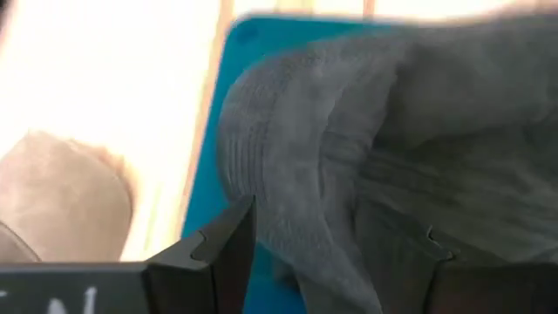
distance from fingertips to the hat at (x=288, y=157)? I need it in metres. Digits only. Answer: 0.037
